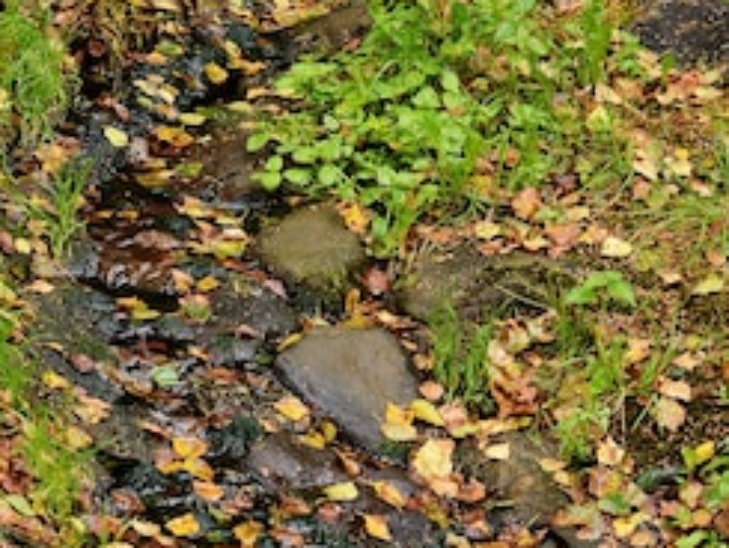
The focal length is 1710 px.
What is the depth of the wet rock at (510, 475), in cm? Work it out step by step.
Endpoints: (475, 442), (543, 523)
Actual size ≈ 35.2 cm
Size in the image = √((543 - 475)² + (523 - 442)²) = 106 px
Distance = focal length · actual size / size in the image = 1710 · 35.2 / 106 = 567.8 cm
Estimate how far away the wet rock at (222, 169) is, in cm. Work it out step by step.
Endpoints: (226, 125), (226, 202)
Actual size ≈ 30.8 cm
Size in the image = 202 - 125 = 77 px
Distance = focal length · actual size / size in the image = 1710 · 30.8 / 77 = 684.0 cm
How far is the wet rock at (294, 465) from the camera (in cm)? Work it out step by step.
Endpoints: (251, 443), (334, 483)
Actual size ≈ 30.5 cm
Size in the image = √((334 - 251)² + (483 - 443)²) = 92 px
Distance = focal length · actual size / size in the image = 1710 · 30.5 / 92 = 566.9 cm
